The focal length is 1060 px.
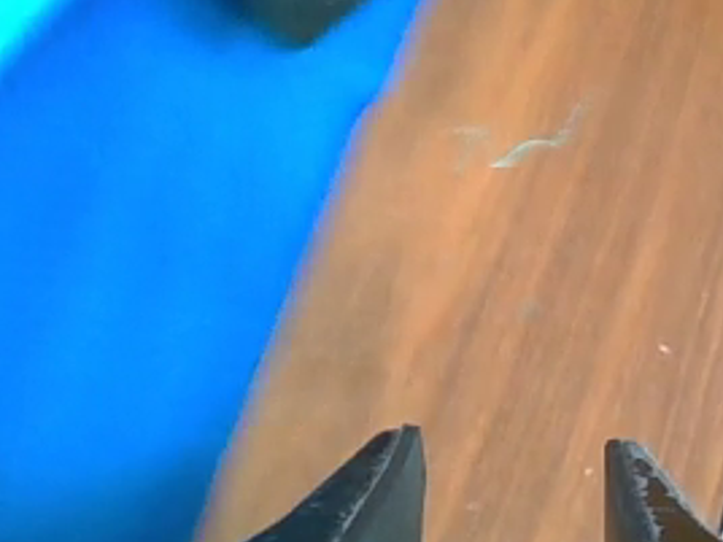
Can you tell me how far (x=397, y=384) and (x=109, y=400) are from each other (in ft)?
0.228

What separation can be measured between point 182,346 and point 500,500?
0.103 meters

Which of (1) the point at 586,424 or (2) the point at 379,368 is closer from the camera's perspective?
(2) the point at 379,368

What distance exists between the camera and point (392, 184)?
21.0 cm

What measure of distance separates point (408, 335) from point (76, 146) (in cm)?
8.5

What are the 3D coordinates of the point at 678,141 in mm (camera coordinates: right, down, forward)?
(92, -38, 296)

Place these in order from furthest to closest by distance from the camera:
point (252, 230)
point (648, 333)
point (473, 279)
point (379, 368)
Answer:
1. point (648, 333)
2. point (473, 279)
3. point (379, 368)
4. point (252, 230)

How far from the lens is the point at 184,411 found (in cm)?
16.8

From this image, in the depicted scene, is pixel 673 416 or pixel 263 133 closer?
pixel 263 133

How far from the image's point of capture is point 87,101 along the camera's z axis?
6.07 inches

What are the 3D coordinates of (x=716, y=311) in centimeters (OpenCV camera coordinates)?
(11.2, 1.3, 32.1)

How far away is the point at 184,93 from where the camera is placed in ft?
0.541

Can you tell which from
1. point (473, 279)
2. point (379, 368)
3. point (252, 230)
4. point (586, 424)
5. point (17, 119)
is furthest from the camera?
point (586, 424)

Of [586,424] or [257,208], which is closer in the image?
[257,208]

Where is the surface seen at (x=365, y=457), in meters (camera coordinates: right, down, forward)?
(0.001, 0.023, 0.132)

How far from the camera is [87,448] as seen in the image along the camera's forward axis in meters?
0.158

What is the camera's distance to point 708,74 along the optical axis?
0.309 m

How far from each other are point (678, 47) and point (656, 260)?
62 mm

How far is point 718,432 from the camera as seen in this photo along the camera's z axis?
1.075 feet

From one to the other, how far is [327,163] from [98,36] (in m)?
0.046

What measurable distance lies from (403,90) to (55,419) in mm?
94

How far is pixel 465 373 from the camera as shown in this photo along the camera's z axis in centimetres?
22.9

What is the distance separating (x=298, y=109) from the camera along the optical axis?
180mm
